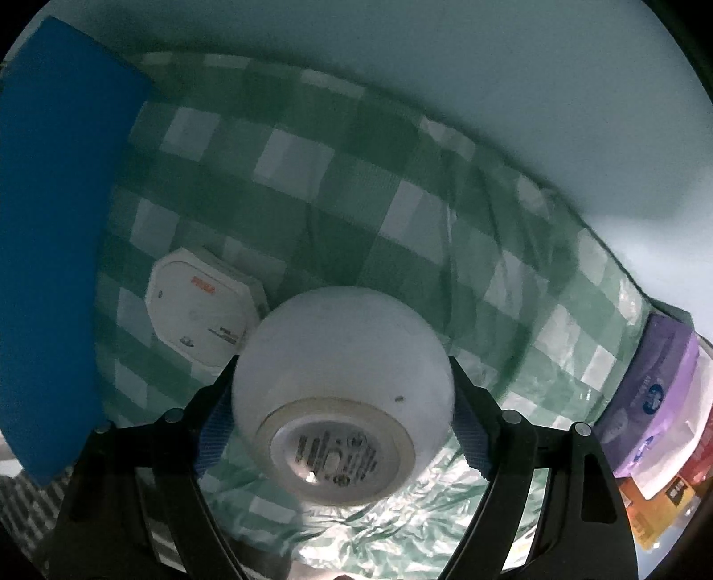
Of the two, the spot at pixel <146, 130> and the spot at pixel <284, 459>, the one nearest the camera is the spot at pixel <284, 459>.
The spot at pixel <387, 404> appears at a camera distance of 6 cm.
In camera coordinates, the spot at pixel <194, 327> has a depth of 12 cm.
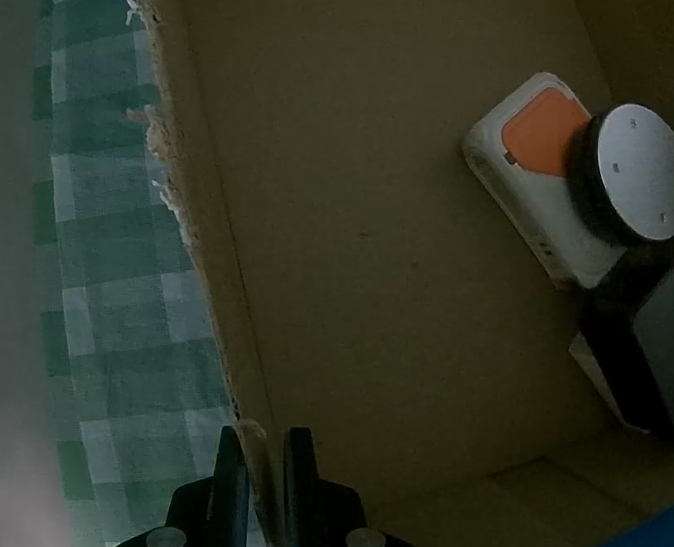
Of the two, the spot at pixel <273, 263> and the spot at pixel <493, 530>, the one nearest the camera is the spot at pixel <493, 530>.
The spot at pixel <609, 424> appears at a camera distance of 22 cm.
In camera coordinates, the spot at pixel <320, 452> has a depth of 20 cm.
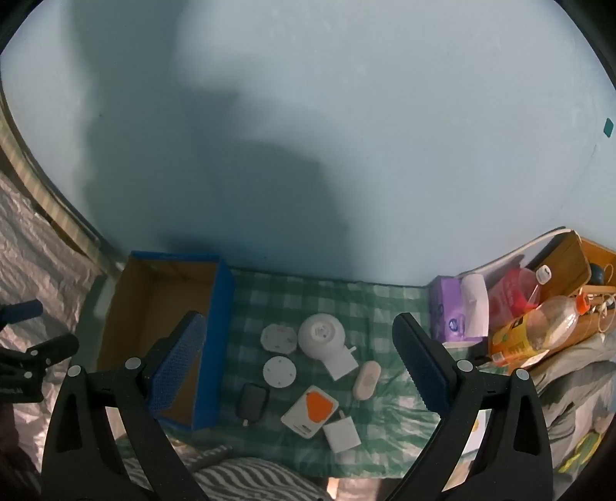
Of the two, the spot at pixel <170, 390> and the spot at pixel <370, 115>, the one nearest the camera is the spot at pixel <170, 390>.
The spot at pixel <290, 380> appears at a camera distance of 36 cm.
In camera coordinates, the spot at pixel <310, 264> has a depth of 46 cm.
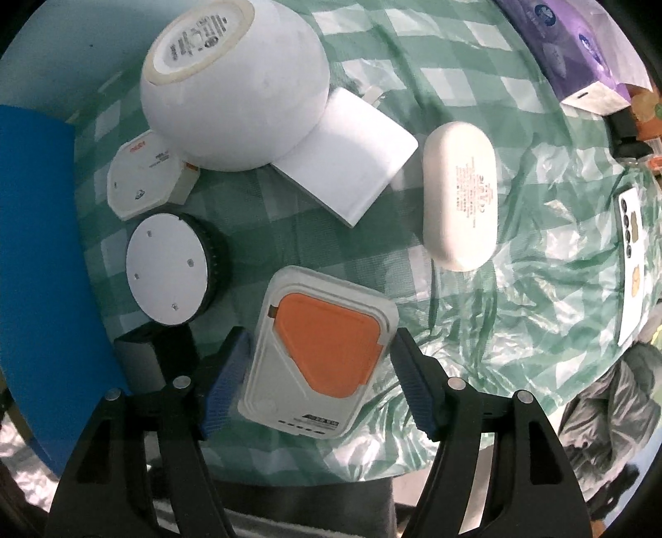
Of the two, the spot at pixel <515, 337> and the spot at pixel <438, 229>, the one nearest the camera is the spot at pixel <438, 229>.
The spot at pixel <239, 347> appears at a camera distance of 10 cm.
In camera coordinates, the spot at pixel <370, 58> has a depth of 11 cm.
